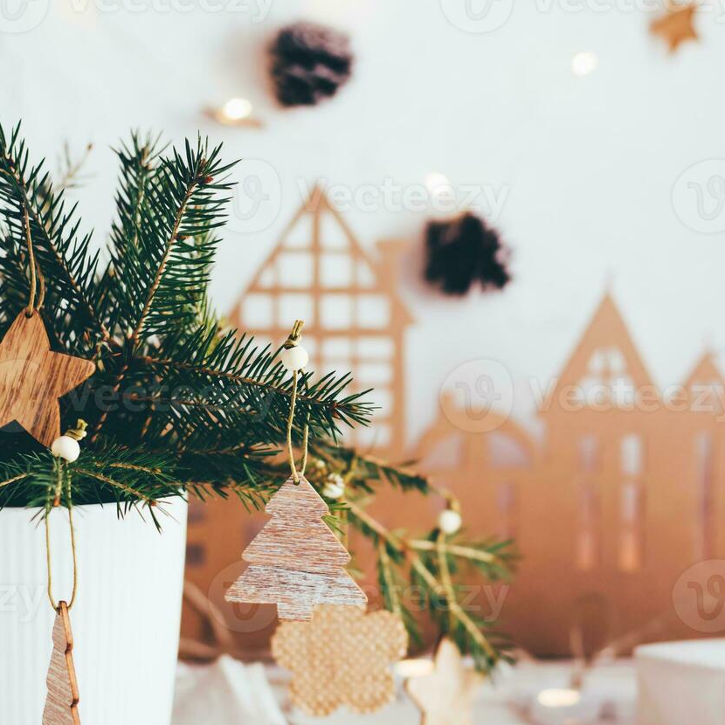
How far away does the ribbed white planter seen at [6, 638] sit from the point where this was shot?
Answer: About 60.4 cm
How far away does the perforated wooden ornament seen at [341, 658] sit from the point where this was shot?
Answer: About 74.4 cm
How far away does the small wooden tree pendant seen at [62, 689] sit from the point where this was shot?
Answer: About 56.3 cm
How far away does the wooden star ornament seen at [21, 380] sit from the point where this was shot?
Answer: About 58.8 cm
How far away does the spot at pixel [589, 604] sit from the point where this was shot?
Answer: About 92.2 cm
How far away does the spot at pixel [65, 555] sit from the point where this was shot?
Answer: About 59.8 cm
